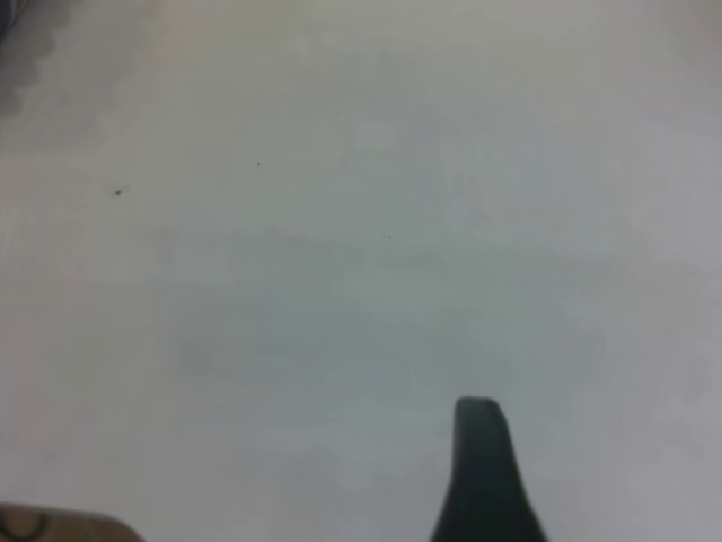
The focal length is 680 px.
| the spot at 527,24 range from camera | 24.9in |
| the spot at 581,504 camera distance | 16.3in |
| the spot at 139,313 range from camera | 19.3in |
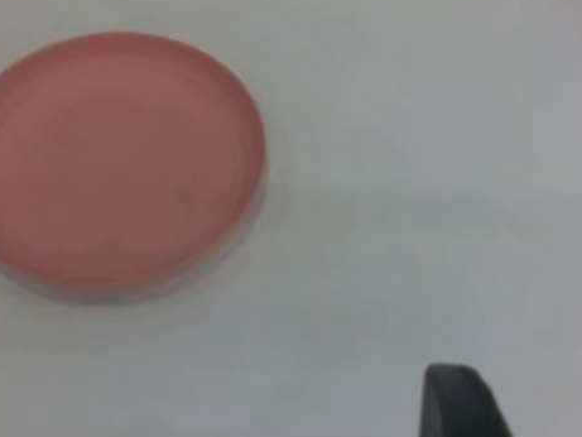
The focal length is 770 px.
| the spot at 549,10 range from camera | 23.9in |
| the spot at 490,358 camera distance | 18.0in |
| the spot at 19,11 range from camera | 22.8in |
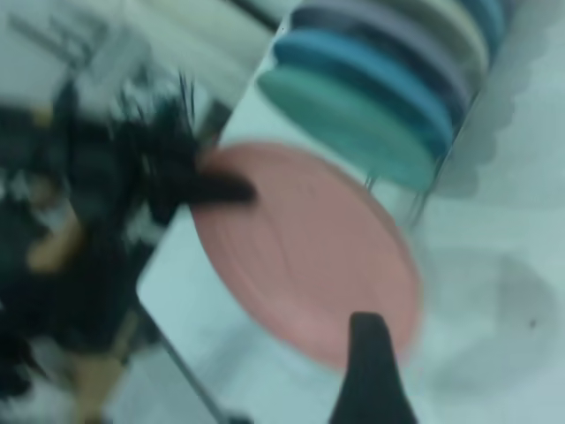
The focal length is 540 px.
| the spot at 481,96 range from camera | 21.4in |
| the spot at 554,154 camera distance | 18.0in |
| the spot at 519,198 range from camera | 18.4in |
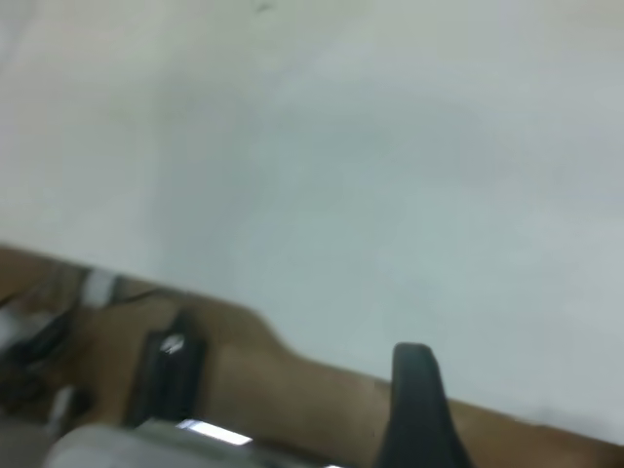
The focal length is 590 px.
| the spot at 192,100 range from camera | 19.5in |
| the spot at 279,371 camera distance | 32.7in |
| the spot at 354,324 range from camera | 16.6in |
